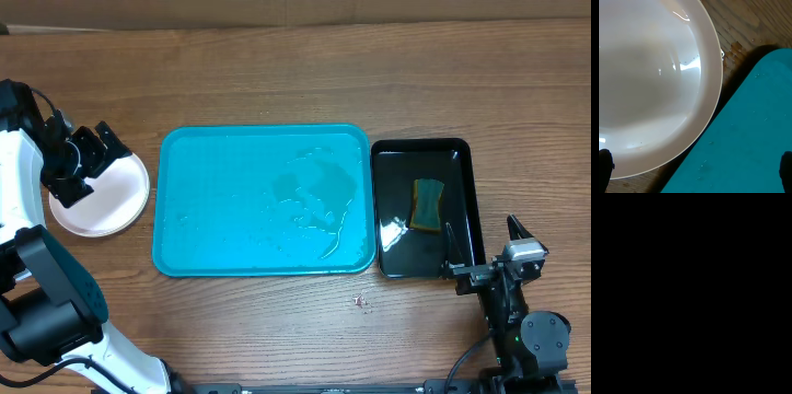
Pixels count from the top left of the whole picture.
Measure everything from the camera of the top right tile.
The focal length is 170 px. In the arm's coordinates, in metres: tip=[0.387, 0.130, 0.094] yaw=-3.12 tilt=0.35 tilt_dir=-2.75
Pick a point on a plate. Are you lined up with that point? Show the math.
Plate: at (621, 80)
Going straight down, the gripper lands at: (664, 99)
Error right in the image ~ -0.040 m
Error up in the image ~ 0.024 m
Image right, in the arm's axes = (cos(yaw), sin(yaw)) = (cos(-3.12), sin(-3.12)) = (-1.000, -0.022)
Image up, in the arm's axes = (-sin(yaw), cos(yaw)) = (0.022, -1.000)
Move = error right * image right + error up * image up = -0.040 * (-1.000, -0.022) + 0.024 * (0.022, -1.000) = (0.041, -0.023) m
Goal = tip + move = (0.387, 0.130) + (0.041, -0.023) = (0.428, 0.107) m
Distance to move = sqrt(0.041**2 + (-0.023)**2) = 0.047 m
Lined up (within 0.02 m)? 0.047 >= 0.02, so no
